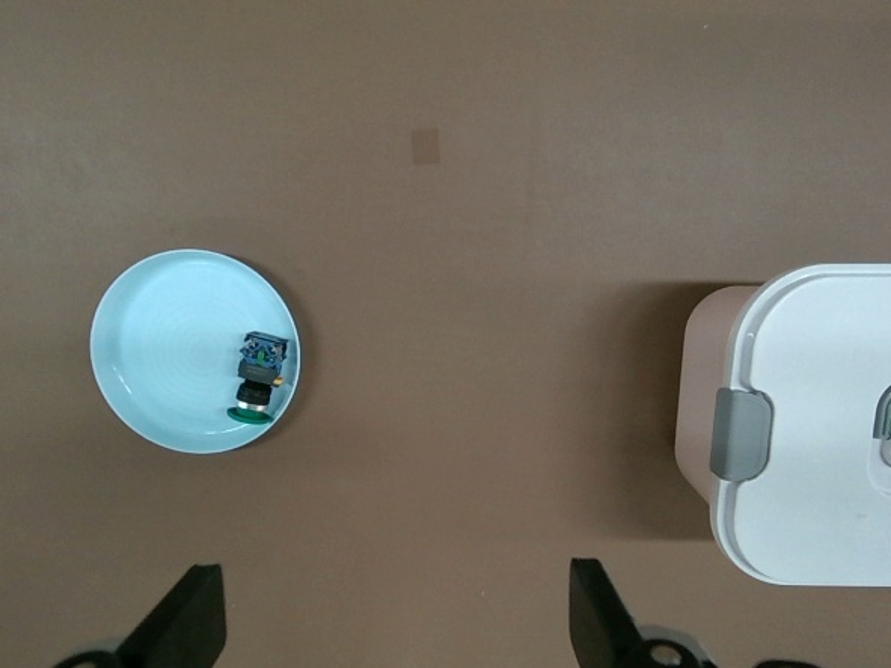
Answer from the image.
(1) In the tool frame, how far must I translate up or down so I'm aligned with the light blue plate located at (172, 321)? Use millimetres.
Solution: 56 millimetres up
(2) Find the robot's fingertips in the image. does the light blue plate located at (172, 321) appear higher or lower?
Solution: higher
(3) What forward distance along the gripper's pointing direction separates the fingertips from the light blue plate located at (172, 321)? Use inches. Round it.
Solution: 15 inches
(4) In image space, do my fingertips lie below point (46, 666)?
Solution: no
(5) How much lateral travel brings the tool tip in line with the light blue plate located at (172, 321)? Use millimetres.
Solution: 231 millimetres left
